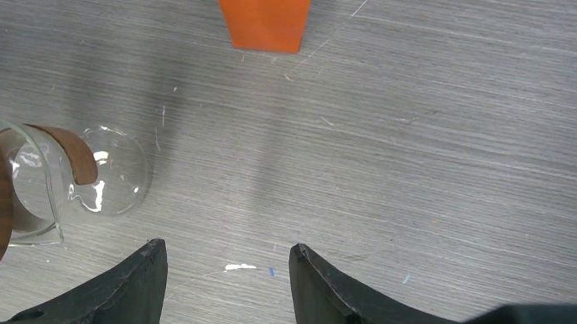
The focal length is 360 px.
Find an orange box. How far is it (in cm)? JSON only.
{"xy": [264, 21], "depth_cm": 22.4}
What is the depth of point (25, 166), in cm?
18.2
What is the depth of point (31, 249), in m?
0.351
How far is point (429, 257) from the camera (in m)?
0.304
